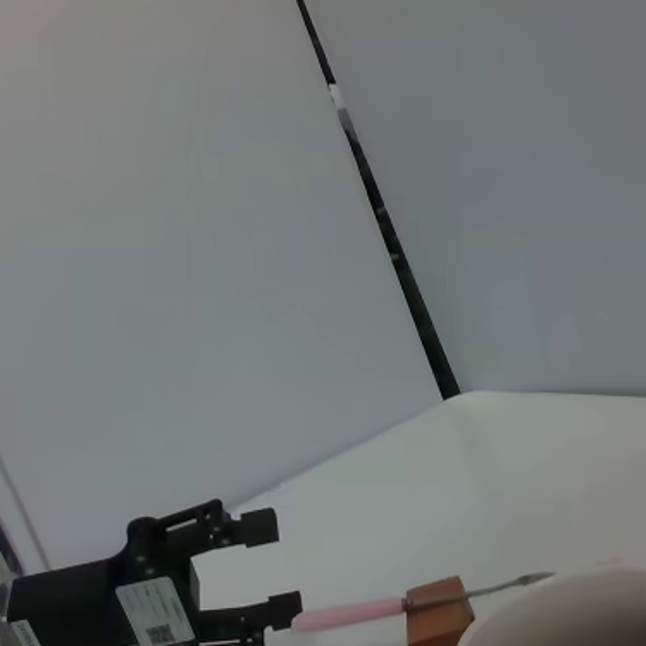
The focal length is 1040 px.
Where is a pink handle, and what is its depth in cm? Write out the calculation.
Location: (340, 615)
Endpoints: (293, 624), (402, 606)
Apparent size = sqrt((402 - 293)**2 + (624 - 606)**2) = 110 px
Physical size ~ 6.0 cm
Distance from the camera = focal length * physical size / apparent size = 1040 * 6.0 / 110 = 56.7 cm
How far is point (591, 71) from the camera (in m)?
0.698
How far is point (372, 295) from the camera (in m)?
0.968
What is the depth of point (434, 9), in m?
0.802
